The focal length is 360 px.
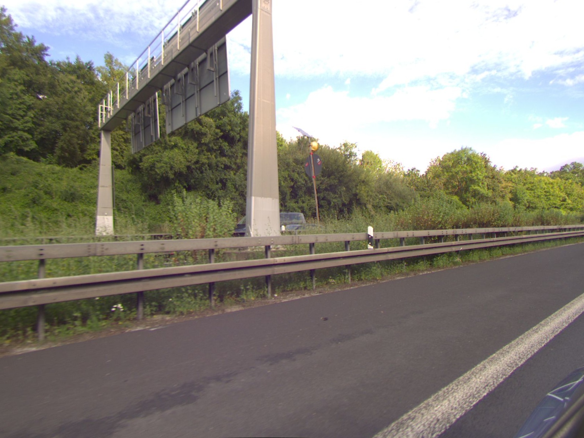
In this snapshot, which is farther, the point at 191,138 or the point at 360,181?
the point at 360,181

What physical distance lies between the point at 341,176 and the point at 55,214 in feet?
83.1

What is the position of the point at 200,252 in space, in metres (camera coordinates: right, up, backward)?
(-1.89, -0.67, -7.33)

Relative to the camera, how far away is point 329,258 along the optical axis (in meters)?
8.17

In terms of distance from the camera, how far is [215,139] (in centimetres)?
2840

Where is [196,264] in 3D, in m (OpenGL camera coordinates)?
(-1.86, -0.85, -6.99)

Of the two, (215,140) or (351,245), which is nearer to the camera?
(351,245)

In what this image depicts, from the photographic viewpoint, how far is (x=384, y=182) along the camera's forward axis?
5550 centimetres

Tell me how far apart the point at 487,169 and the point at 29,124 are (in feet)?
210

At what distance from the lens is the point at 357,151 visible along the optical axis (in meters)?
70.9

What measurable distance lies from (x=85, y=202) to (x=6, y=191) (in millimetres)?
4850

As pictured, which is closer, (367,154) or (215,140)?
(215,140)

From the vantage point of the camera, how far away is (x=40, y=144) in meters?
33.9

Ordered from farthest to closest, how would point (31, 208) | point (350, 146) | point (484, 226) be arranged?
point (350, 146) → point (31, 208) → point (484, 226)

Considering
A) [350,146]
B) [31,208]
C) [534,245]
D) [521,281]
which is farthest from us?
[350,146]

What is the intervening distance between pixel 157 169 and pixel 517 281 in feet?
75.4

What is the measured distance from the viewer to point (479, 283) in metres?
8.51

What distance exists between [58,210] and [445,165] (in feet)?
201

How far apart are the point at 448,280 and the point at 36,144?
39.3 meters

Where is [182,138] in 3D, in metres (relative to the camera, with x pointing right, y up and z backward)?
(-8.43, 5.92, -27.24)

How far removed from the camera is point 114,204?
25082mm

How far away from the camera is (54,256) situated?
4.59 m

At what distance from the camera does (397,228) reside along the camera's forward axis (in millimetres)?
12360
